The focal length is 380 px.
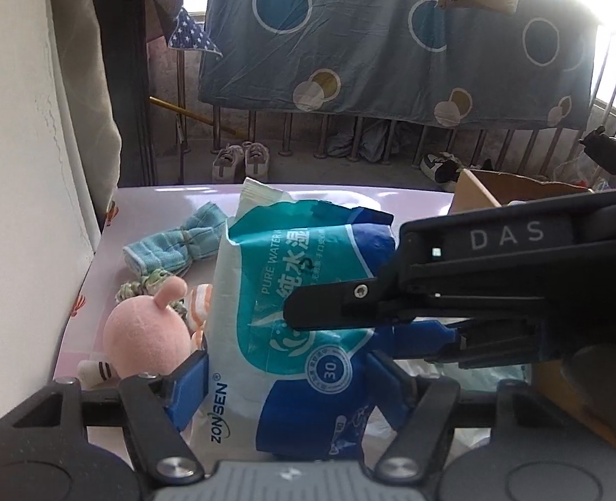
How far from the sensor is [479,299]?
0.312ft

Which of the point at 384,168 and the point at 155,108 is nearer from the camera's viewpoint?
the point at 155,108

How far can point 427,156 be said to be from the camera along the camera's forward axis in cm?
161.5

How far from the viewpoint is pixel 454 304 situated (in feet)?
0.330

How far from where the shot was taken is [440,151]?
1.625 m

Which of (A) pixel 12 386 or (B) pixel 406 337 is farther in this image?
(A) pixel 12 386

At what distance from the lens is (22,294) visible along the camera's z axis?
285mm

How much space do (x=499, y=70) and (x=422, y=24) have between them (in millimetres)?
394

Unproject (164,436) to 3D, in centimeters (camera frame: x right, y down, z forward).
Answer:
(-2.9, 3.8, 6.6)

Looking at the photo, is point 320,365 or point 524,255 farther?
point 320,365

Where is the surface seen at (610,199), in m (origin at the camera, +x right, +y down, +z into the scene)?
(0.078, -0.014, 0.073)

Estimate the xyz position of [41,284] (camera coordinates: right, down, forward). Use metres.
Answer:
(-0.279, 0.033, 0.323)

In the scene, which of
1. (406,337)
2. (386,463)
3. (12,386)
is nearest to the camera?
(386,463)

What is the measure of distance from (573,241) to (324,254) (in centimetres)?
9.1

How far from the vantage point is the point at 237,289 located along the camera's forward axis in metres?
0.143

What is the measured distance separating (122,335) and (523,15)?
1717 mm

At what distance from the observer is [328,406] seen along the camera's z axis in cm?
13.4

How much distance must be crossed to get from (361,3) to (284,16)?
0.938 feet

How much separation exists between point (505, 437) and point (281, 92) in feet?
4.844

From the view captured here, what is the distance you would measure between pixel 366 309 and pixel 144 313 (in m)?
0.247

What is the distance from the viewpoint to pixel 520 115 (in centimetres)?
144.3

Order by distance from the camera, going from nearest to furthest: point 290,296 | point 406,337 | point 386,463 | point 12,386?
point 386,463, point 290,296, point 406,337, point 12,386

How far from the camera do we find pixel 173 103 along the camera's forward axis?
1.431 meters
